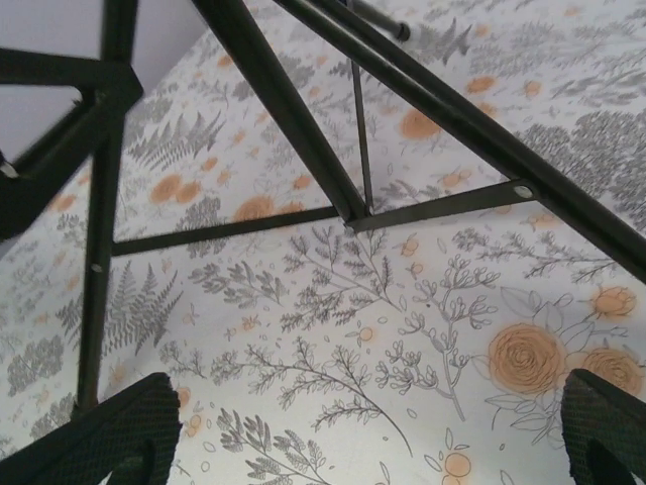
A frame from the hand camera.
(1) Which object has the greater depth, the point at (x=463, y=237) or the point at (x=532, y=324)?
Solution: the point at (x=463, y=237)
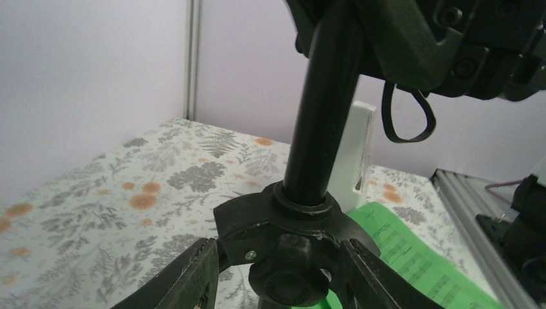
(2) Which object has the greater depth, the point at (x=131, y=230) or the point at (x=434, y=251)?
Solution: the point at (x=434, y=251)
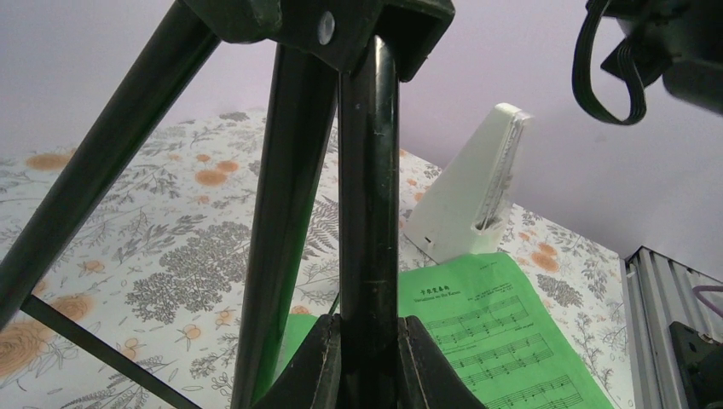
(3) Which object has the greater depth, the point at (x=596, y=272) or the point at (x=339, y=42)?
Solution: the point at (x=596, y=272)
